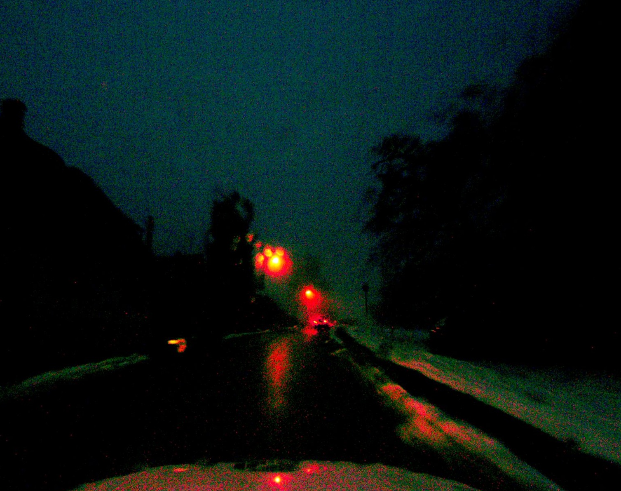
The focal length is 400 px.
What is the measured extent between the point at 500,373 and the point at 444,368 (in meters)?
1.11

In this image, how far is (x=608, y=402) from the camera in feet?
18.0

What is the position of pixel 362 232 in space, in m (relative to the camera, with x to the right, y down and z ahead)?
(1.59, -0.38, 13.52)

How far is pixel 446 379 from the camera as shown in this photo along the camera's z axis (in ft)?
25.0

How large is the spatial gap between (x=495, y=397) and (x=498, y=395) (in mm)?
54

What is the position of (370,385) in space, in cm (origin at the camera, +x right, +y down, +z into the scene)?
(112, 263, 754)

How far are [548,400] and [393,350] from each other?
23.8ft

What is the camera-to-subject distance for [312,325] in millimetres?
46468

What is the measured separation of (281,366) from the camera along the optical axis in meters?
10.8

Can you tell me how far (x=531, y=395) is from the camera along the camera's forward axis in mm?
5696

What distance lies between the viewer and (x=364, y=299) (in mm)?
17287

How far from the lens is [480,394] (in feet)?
20.9

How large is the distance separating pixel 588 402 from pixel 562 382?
69.8 inches

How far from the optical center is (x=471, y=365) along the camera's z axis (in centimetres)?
920

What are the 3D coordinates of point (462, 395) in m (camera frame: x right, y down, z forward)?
(2.40, 2.37, 6.47)

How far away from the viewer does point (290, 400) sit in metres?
6.69
